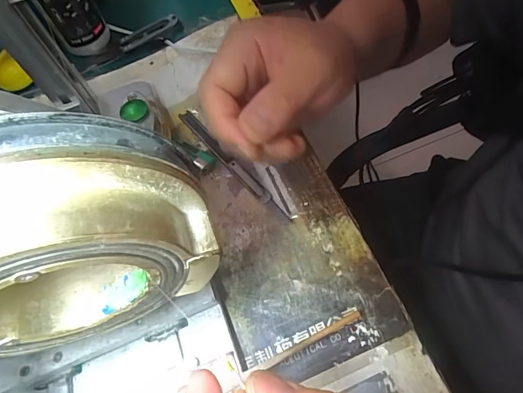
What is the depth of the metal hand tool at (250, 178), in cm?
34.1
